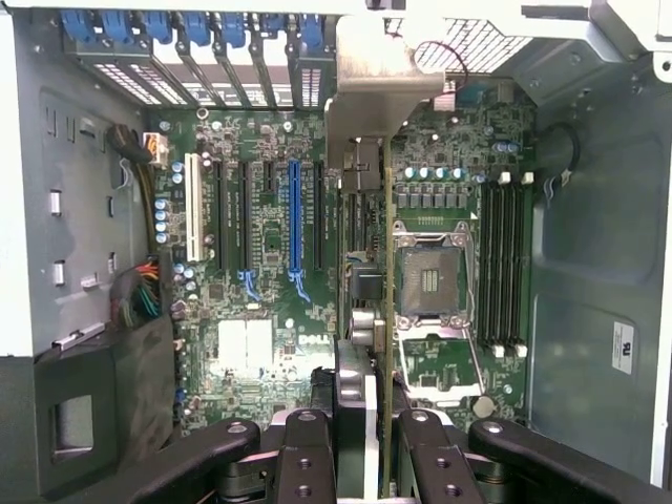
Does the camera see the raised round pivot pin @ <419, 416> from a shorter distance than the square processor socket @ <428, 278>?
yes

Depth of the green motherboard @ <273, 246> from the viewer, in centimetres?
34.6

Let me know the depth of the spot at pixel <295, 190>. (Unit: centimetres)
34.2

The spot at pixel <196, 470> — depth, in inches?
3.3

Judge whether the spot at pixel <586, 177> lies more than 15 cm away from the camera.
yes

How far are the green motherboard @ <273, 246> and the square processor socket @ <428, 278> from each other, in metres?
0.135

